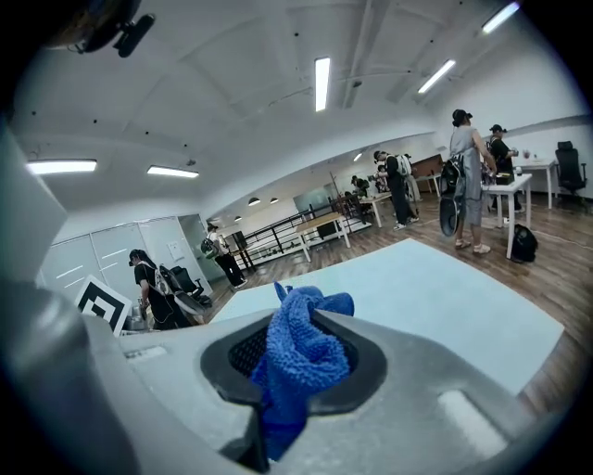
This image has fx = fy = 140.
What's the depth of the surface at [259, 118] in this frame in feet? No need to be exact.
Maybe 9 ft.
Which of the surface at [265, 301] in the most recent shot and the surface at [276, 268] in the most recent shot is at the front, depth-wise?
Pretty sure it's the surface at [265, 301] in the most recent shot.
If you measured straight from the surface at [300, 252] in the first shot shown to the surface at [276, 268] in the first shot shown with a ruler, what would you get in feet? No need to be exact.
About 3 ft apart.
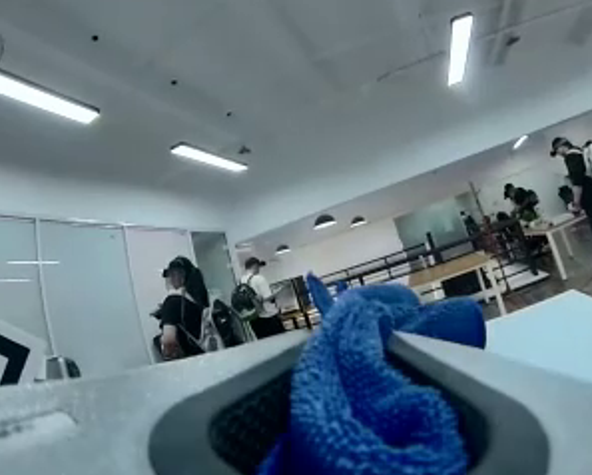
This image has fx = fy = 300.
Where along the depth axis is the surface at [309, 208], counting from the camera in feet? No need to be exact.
Estimated at 16 ft.
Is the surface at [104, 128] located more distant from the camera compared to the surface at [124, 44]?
Yes.
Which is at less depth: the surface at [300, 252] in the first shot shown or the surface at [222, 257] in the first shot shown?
Going with the surface at [222, 257] in the first shot shown.
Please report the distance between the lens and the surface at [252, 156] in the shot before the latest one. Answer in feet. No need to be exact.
The camera is 11 ft from the surface at [252, 156] in the shot before the latest one.
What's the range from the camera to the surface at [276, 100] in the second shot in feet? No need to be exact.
Around 13 ft.
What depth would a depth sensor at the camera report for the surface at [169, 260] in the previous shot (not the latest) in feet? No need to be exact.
Approximately 8 ft.
